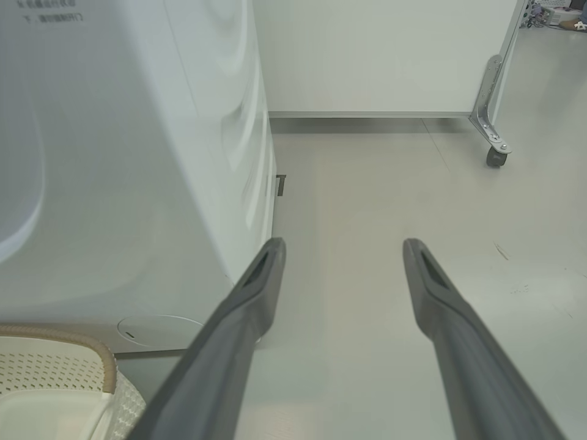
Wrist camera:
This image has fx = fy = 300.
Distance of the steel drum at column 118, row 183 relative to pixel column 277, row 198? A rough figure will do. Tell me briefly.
This photo doesn't show any steel drum.
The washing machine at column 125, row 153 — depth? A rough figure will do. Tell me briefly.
Measured from the camera, the washing machine at column 125, row 153 is 8 in away.
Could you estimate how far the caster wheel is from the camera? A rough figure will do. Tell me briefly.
The caster wheel appears at a camera distance of 27 in.
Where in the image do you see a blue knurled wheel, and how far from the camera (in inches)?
I don't see a blue knurled wheel.
